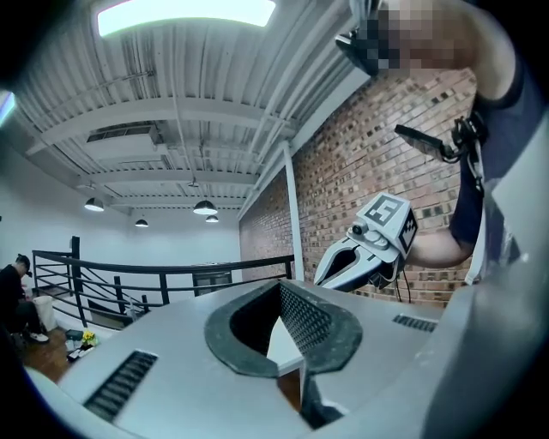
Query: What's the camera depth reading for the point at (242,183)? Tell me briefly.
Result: The point at (242,183) appears at a camera distance of 3.19m.
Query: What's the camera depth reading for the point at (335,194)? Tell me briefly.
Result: The point at (335,194) appears at a camera distance of 1.11m.
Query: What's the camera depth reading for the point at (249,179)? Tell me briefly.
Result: The point at (249,179) appears at a camera distance of 3.27m.
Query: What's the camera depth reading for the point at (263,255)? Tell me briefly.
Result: The point at (263,255) appears at a camera distance of 2.97m.
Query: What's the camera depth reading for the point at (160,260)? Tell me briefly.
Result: The point at (160,260) appears at a camera distance of 4.36m.
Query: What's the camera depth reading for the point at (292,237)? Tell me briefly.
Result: The point at (292,237) appears at a camera distance of 1.84m.
